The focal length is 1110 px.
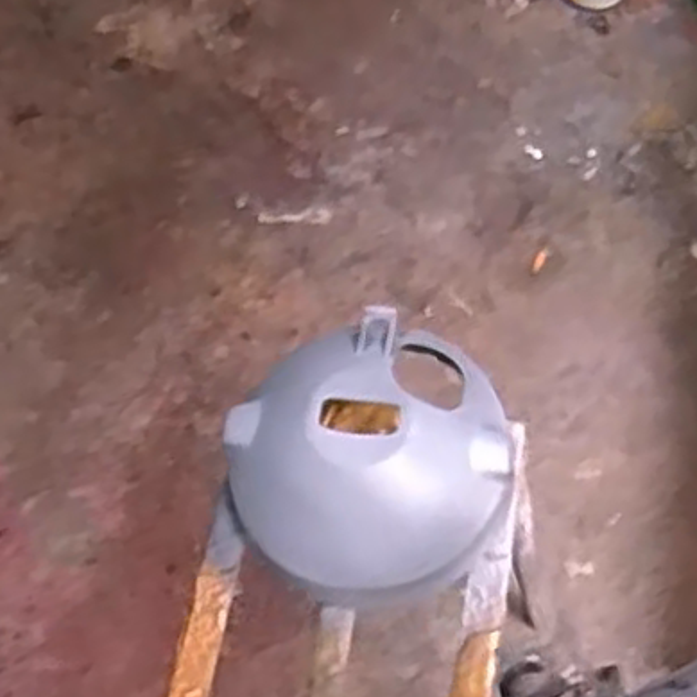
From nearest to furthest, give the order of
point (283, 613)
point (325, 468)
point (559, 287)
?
1. point (325, 468)
2. point (283, 613)
3. point (559, 287)

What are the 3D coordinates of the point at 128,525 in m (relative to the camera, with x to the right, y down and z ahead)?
(-0.261, 0.209, 1.376)

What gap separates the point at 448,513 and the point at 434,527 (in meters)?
0.013

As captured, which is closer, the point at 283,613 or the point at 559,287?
the point at 283,613

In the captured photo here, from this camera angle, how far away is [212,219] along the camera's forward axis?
4.959 ft

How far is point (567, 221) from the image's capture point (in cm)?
148.3

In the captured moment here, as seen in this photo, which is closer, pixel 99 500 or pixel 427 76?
pixel 99 500

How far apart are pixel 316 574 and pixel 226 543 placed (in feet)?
0.300

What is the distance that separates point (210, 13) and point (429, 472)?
3.719 feet

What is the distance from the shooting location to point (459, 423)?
712 millimetres

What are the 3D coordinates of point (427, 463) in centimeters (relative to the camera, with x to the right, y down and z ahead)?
(5.0, 7.1, 70.4)

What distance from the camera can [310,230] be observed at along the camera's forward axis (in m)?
1.501

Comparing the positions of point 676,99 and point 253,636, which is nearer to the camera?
point 253,636

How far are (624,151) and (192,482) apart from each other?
29.08 inches

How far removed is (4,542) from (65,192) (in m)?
0.477

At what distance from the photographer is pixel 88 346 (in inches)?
56.93

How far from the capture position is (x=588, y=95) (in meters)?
1.563

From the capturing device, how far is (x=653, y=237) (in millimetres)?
1467

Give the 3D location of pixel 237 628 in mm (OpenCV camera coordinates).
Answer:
(-125, 318, 1320)

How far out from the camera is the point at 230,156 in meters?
1.546

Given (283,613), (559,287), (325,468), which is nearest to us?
(325,468)

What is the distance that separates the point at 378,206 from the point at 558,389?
1.156 ft

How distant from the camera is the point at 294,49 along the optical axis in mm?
1615
